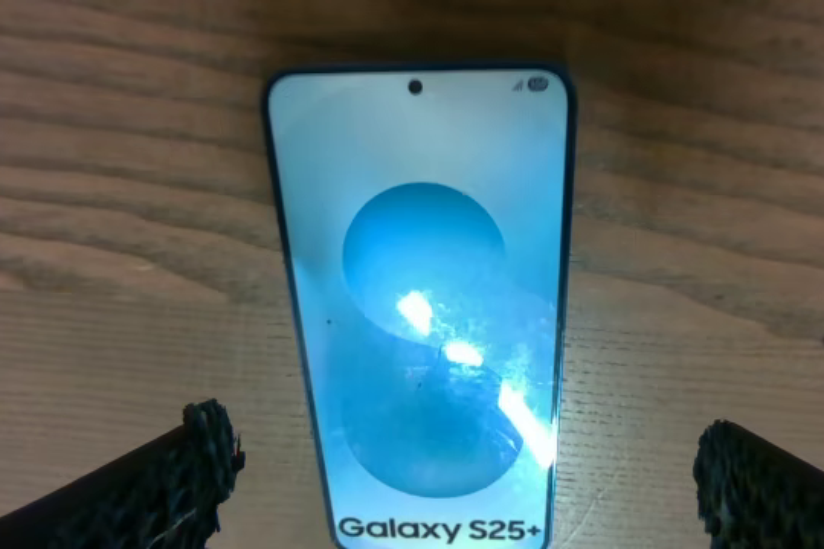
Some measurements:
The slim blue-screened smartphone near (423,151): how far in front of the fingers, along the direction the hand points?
51 millimetres
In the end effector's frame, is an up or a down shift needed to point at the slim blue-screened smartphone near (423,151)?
up
